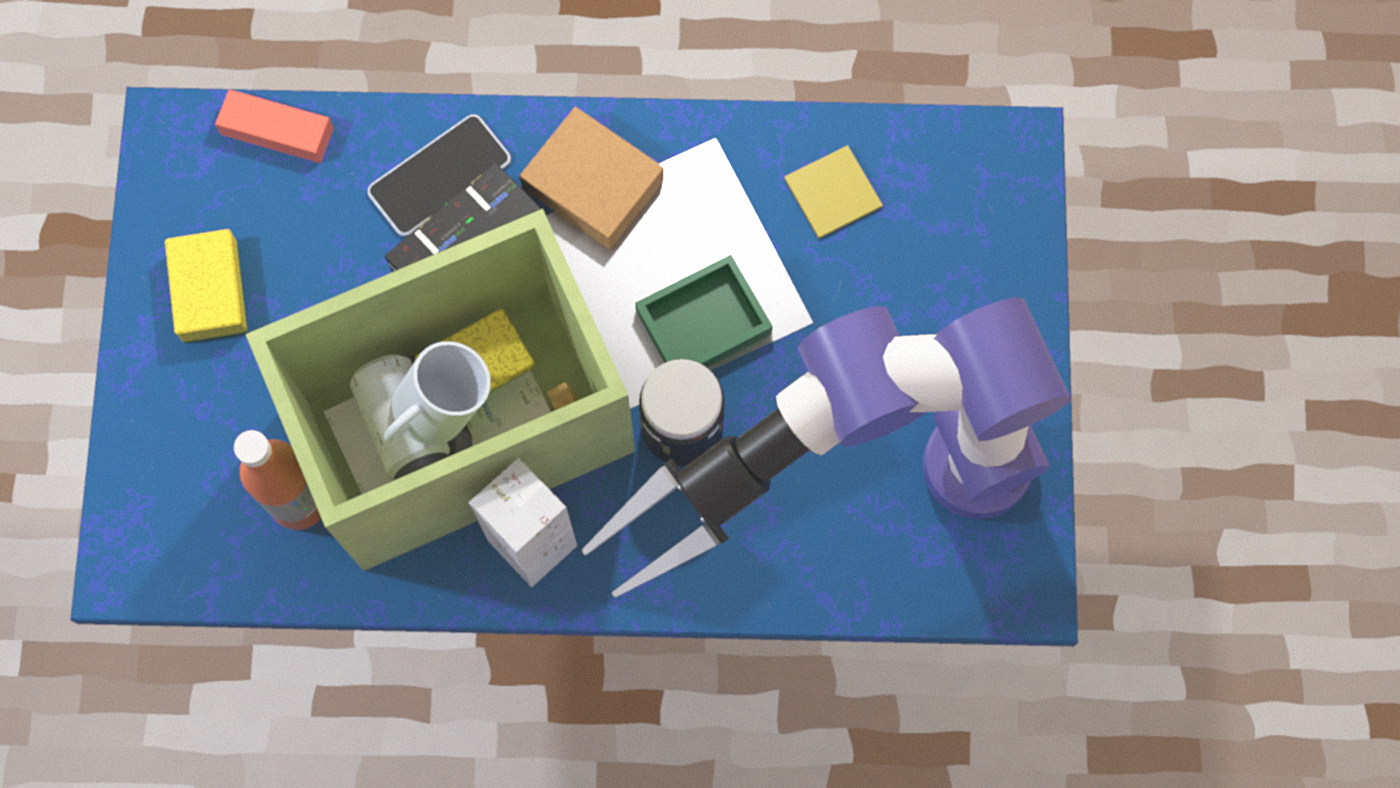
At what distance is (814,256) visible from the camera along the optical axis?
2.132m

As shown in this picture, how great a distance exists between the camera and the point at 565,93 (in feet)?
10.448

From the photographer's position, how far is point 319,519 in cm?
205.3

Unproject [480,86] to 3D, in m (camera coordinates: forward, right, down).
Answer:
(3.187, -0.346, -0.485)

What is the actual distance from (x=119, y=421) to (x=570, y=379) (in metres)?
0.466

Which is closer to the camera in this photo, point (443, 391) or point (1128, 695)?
point (443, 391)

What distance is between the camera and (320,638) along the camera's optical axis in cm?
295.5

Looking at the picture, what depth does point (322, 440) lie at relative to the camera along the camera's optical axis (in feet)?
6.733

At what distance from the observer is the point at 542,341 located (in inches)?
82.77

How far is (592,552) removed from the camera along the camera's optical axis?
2.047 m

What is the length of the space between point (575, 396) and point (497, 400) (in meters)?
0.080

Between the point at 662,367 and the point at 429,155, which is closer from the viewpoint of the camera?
the point at 662,367

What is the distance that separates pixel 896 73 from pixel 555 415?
150.6 centimetres

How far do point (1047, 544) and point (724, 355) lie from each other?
38.2 centimetres

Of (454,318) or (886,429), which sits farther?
(454,318)

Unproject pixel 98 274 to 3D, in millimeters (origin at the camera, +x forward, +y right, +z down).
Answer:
(3102, -924, -184)

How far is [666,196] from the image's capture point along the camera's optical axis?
7.049 ft
